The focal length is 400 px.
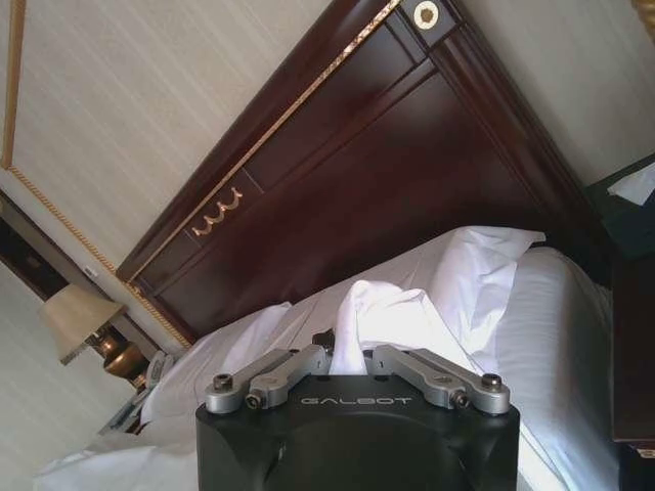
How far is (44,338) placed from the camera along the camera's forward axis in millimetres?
3184

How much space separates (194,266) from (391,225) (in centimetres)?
94.6

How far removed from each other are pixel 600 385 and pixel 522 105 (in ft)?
1.615

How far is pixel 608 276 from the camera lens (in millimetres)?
816

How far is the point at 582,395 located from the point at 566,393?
35 millimetres

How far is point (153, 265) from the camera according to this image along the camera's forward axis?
1823mm

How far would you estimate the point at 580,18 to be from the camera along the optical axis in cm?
67.0

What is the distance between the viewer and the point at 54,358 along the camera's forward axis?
3160mm

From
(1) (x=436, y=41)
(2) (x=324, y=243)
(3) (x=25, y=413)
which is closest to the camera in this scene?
(1) (x=436, y=41)

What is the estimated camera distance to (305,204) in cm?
114.1

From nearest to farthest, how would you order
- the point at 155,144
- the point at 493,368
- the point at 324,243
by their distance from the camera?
the point at 493,368, the point at 324,243, the point at 155,144

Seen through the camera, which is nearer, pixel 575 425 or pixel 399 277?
pixel 575 425

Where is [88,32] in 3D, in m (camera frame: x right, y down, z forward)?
(-0.720, -0.663, 1.218)

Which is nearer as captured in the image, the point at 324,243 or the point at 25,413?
the point at 324,243

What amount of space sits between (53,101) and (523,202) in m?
1.683

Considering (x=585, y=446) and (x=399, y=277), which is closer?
(x=585, y=446)

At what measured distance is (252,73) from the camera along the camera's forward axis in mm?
1021

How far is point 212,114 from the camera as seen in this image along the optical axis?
45.91 inches

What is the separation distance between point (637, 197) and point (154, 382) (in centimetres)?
214.2

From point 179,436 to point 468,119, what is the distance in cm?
130.5

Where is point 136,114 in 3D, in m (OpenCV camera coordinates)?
(-0.624, -0.449, 1.332)

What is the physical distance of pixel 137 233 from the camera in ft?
5.955

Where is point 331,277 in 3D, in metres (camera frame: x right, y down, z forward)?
(0.025, 0.095, 1.279)
